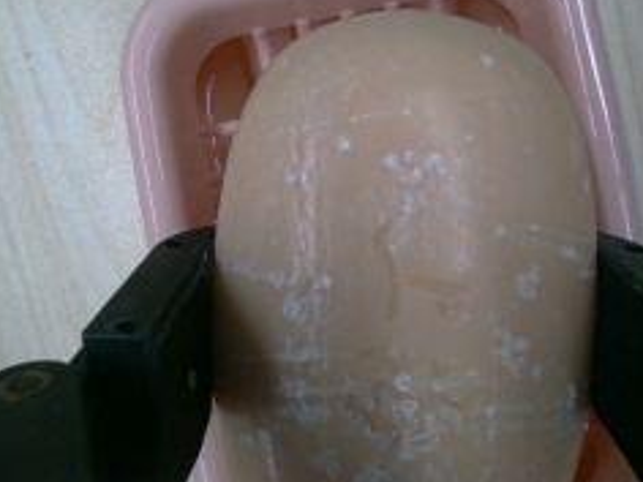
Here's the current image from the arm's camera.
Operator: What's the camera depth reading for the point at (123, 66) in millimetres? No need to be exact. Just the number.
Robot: 104
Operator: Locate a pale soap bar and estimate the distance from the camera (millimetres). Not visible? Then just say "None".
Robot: (407, 306), 74mm
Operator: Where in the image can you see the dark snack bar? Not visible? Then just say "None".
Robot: None
